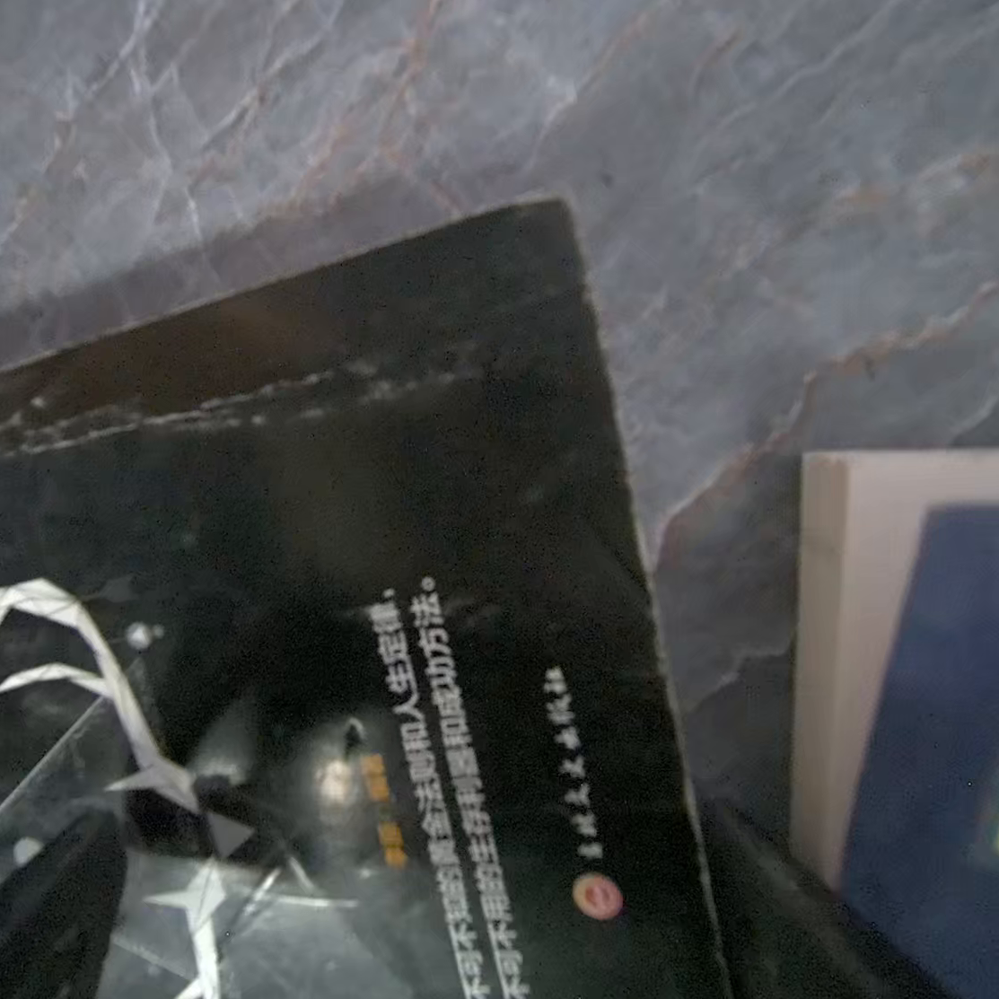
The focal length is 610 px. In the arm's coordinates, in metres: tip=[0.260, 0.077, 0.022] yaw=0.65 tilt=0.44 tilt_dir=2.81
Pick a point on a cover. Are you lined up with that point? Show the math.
Cover: pixel (223, 577)
Going straight down, the gripper lands at: (403, 845)
Gap right in the image ≈ -0.024 m
Gap up in the image ≈ 0.041 m
Image right, in the arm's axes = (cos(yaw), sin(yaw)) = (cos(0.65), sin(0.65)) = (0.796, 0.605)
Image up, in the arm's axes = (-sin(yaw), cos(yaw)) = (-0.605, 0.796)
Move = gap right × image right + gap up × image up = -0.024 × (0.796, 0.605) + 0.041 × (-0.605, 0.796) = (-0.044, 0.018) m
Target = tip + move = (0.260, 0.077) + (-0.044, 0.018) = (0.216, 0.095) m
Distance to move = √((-0.044)² + 0.018²) = 0.048 m
Lined up (within 0.02 m)? 0.048 ≥ 0.02, so no
